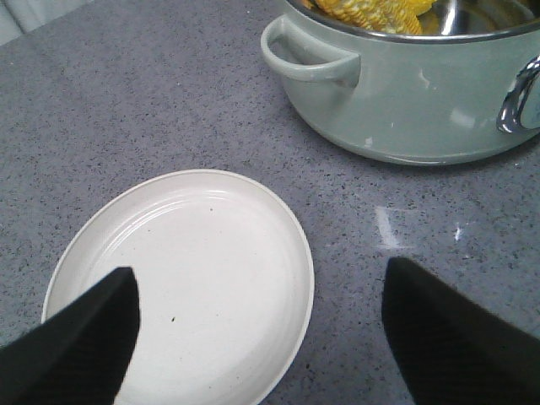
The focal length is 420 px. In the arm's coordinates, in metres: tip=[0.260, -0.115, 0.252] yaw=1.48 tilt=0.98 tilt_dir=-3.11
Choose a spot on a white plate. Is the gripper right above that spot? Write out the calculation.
White plate: pixel (195, 254)
Spot straight below the gripper: (305, 387)
Offset right in the picture ≈ -0.079 m
Offset up in the picture ≈ 0.095 m
Picture right, in the arm's axes = (cos(yaw), sin(yaw)) = (cos(1.48), sin(1.48)) = (0.091, 0.996)
Picture up, in the arm's axes = (-sin(yaw), cos(yaw)) = (-0.996, 0.091)
Move = offset right · picture right + offset up · picture up = -0.079 · (0.091, 0.996) + 0.095 · (-0.996, 0.091) = (-0.102, -0.070) m
Target = tip + move = (0.260, -0.115) + (-0.102, -0.070) = (0.158, -0.185) m
Distance to move = √((-0.102)² + (-0.070)²) = 0.124 m
Lined up (within 0.02 m)? 0.124 ≥ 0.02, so no
